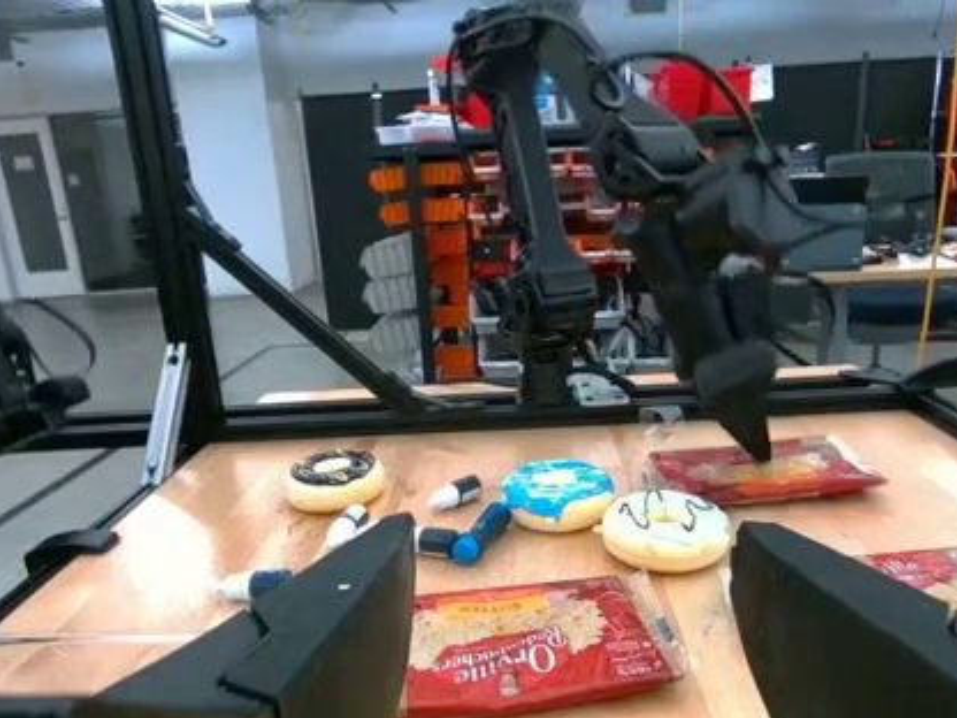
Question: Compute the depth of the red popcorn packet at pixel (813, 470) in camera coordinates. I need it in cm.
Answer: About 59.1 cm.

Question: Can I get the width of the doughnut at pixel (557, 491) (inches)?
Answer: Something like 3.0 in.

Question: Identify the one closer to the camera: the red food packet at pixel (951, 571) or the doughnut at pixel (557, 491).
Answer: Going with the red food packet.

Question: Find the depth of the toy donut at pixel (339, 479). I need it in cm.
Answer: Close to 59.8 cm.

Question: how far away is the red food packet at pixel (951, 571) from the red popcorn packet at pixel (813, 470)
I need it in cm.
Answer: About 17.5 cm, straight-line.

